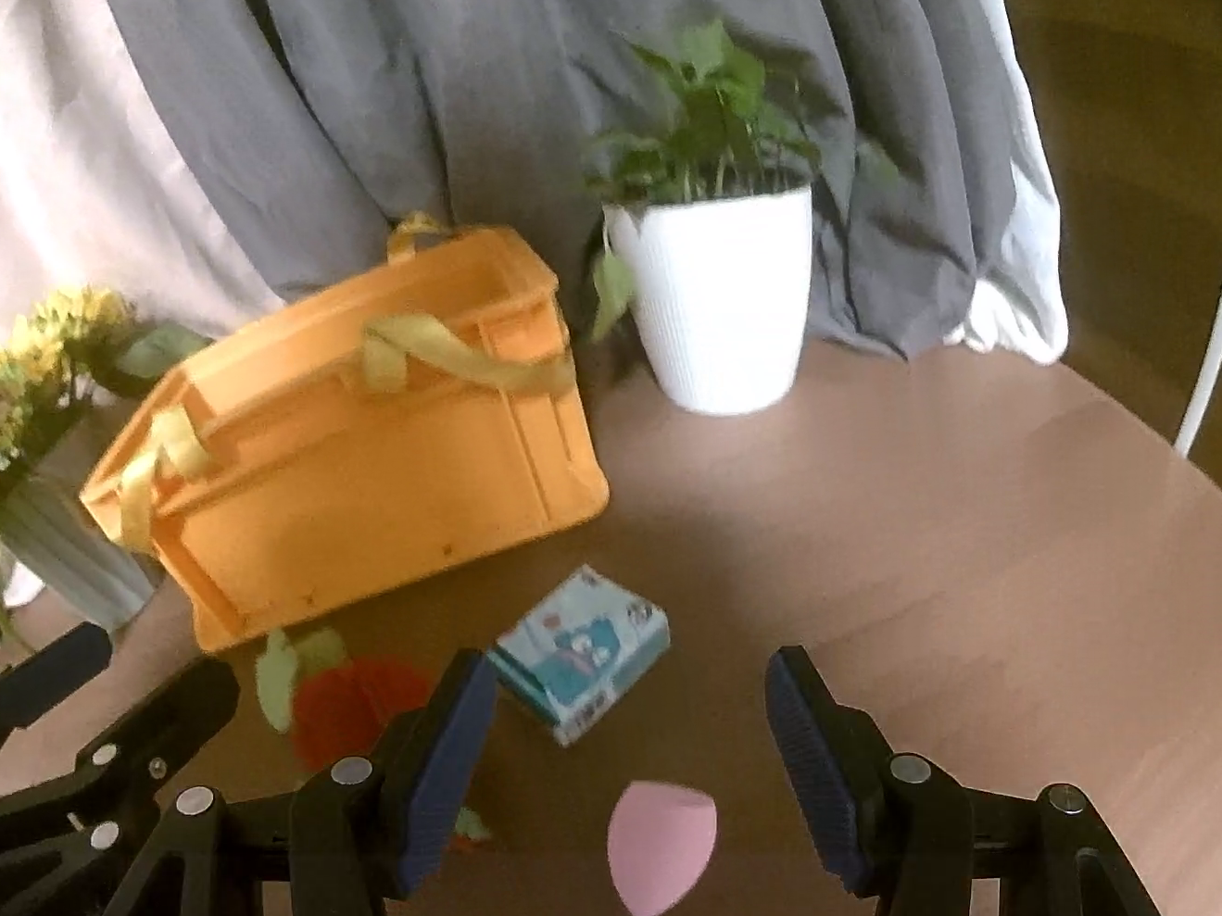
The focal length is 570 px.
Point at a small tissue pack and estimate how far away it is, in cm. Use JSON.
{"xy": [591, 639], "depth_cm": 24.0}
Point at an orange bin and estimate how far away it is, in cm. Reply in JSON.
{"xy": [333, 489], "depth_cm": 27.0}
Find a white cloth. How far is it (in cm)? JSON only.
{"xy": [1018, 309], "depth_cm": 39.4}
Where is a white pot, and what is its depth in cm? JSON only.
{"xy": [720, 271], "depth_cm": 31.4}
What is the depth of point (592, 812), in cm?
20.7
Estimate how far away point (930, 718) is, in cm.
20.8
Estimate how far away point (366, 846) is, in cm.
6.2
